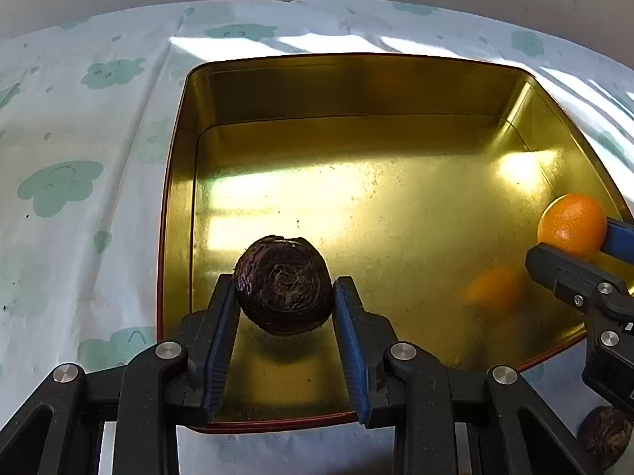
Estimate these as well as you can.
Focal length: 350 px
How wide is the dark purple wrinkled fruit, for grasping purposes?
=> 32 mm
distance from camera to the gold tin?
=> 195 mm
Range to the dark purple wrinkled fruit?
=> 109 mm
